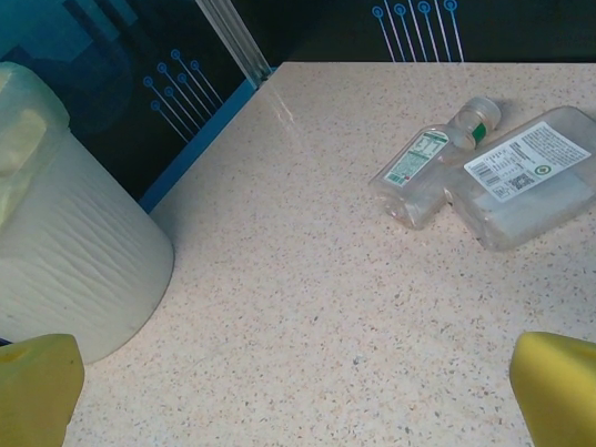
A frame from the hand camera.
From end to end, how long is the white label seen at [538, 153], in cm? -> around 8.4 centimetres
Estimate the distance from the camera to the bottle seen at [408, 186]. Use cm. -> around 42.2 centimetres
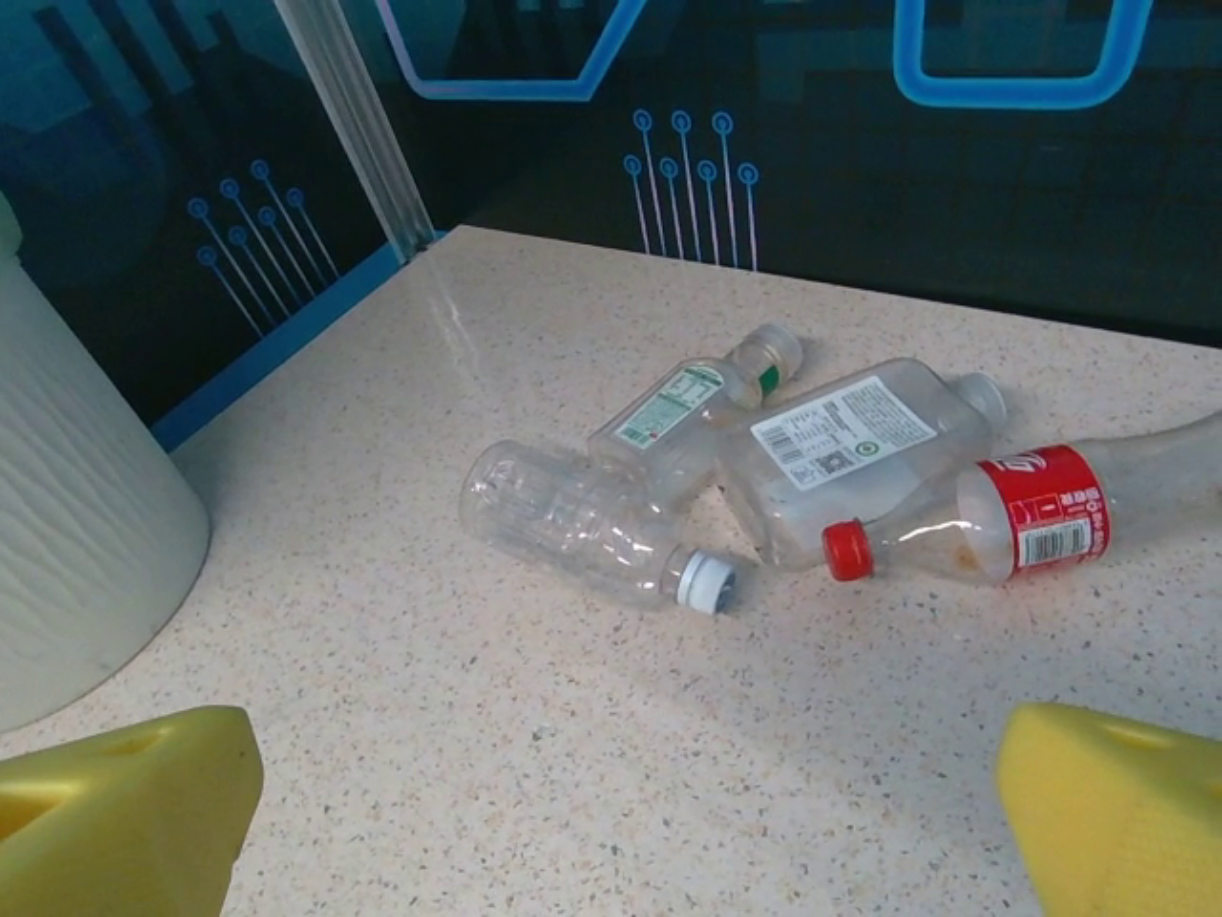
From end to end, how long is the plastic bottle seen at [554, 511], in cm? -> around 16.2 centimetres
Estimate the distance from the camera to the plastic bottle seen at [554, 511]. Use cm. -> around 41.2 centimetres
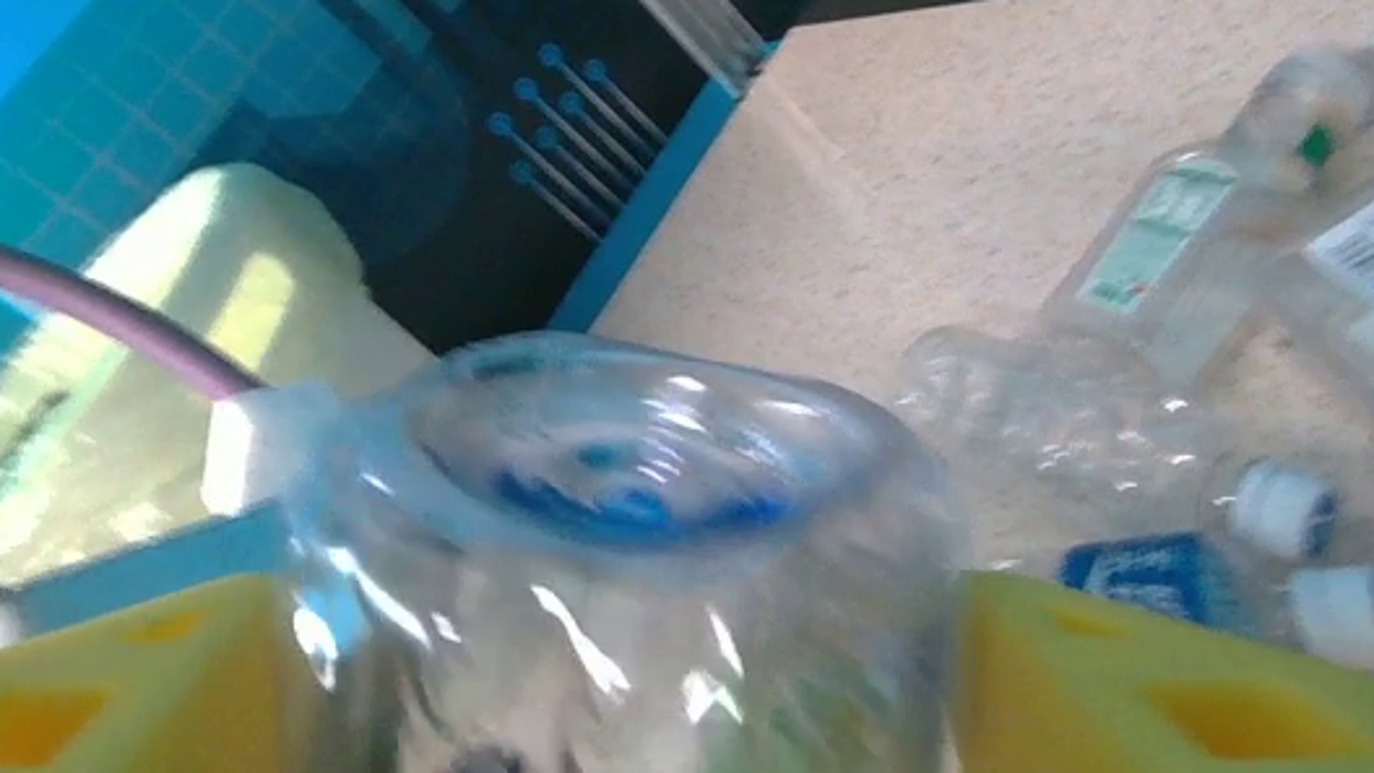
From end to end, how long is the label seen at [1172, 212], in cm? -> around 7.7 centimetres
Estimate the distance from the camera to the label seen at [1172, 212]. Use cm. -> around 41.2 centimetres
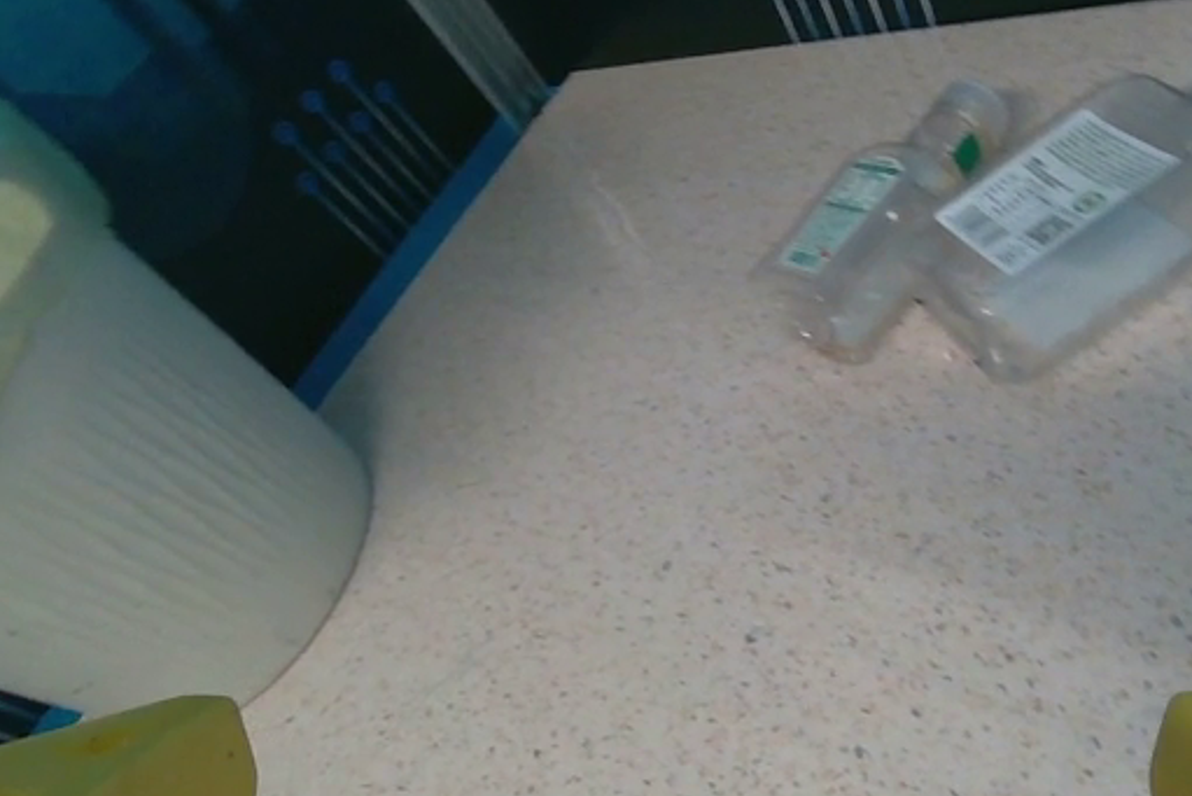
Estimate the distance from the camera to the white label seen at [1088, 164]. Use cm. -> around 39.6 centimetres
